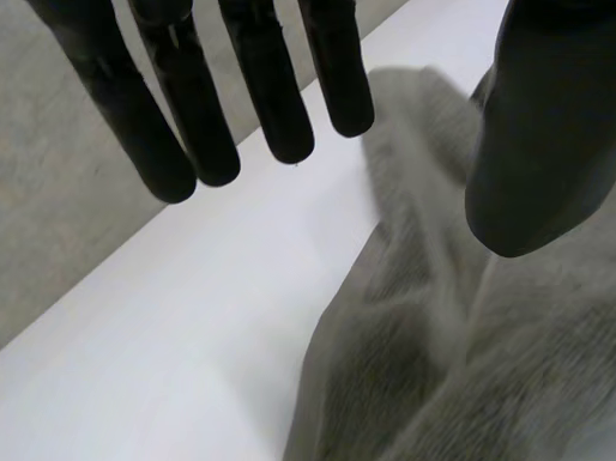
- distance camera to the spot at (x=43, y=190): 0.607 meters
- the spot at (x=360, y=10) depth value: 0.766 meters
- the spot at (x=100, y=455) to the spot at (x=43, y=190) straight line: 0.398 meters
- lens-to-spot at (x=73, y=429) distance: 0.374 meters
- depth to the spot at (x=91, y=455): 0.337 meters
